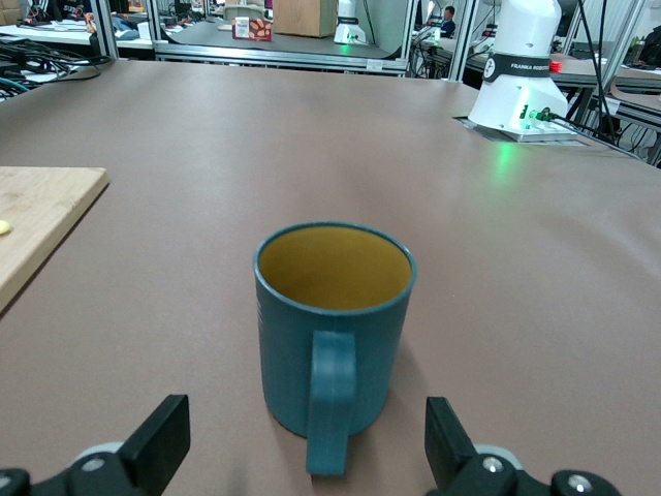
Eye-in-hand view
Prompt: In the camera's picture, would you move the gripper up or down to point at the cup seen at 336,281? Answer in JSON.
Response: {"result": "up"}

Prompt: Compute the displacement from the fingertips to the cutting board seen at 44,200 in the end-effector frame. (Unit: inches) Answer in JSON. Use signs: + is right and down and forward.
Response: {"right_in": -10.9, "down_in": -3.7, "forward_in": 9.4}

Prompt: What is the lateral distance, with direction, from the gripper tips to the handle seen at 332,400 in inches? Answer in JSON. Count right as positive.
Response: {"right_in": 0.4}

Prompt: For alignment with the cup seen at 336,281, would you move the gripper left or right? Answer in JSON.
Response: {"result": "right"}

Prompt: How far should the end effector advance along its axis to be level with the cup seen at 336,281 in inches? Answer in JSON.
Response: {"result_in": 3.4}

